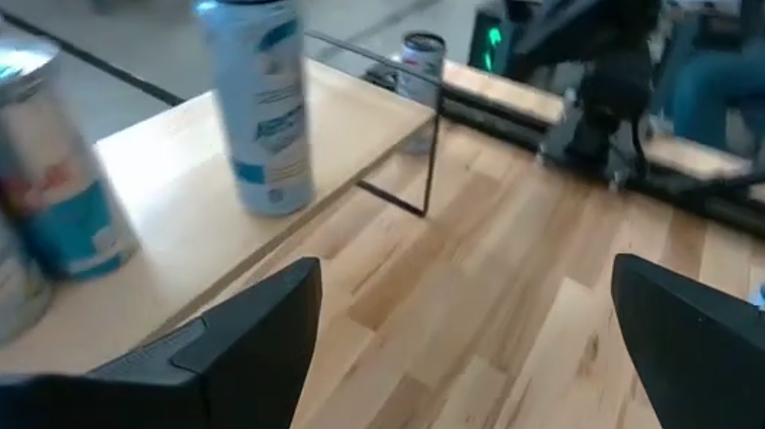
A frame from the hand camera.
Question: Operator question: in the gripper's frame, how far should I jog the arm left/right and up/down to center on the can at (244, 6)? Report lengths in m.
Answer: 0.106m to the left, 0.068m up

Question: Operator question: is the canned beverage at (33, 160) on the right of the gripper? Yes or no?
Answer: no

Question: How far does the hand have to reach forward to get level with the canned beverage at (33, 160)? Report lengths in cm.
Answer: 12.3cm

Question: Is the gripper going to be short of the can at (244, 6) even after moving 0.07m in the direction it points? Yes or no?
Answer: yes

